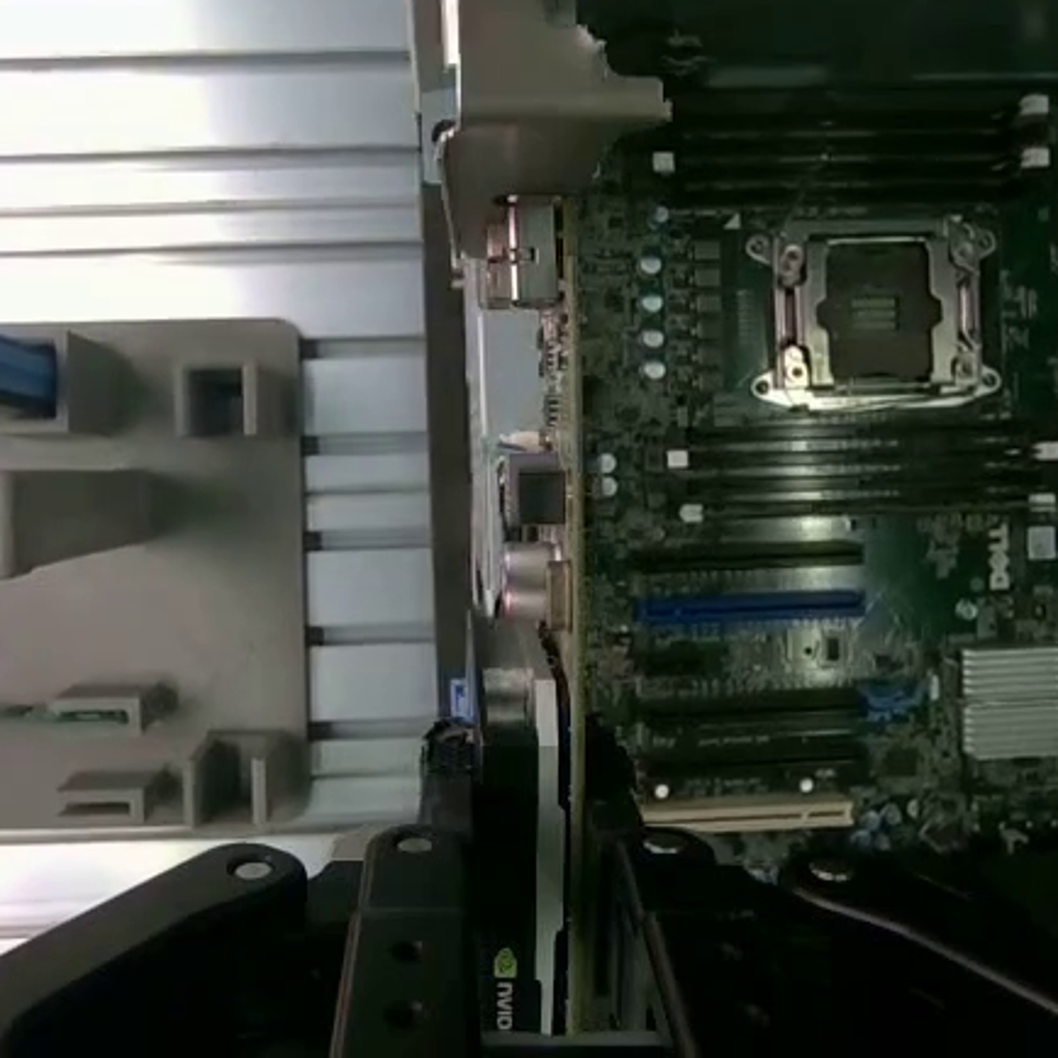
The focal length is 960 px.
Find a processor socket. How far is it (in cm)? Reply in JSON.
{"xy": [878, 320], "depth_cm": 38.3}
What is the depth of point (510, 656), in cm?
14.2
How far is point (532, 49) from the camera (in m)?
0.117
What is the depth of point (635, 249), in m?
0.383
